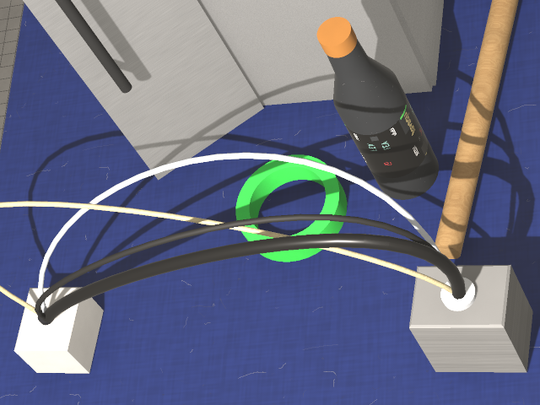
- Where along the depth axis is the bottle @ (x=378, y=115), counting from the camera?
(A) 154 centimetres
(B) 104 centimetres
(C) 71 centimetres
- A
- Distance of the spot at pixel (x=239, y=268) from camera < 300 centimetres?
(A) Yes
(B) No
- A
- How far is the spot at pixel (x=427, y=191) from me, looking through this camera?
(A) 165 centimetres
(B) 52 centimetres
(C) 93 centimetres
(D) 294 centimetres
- A
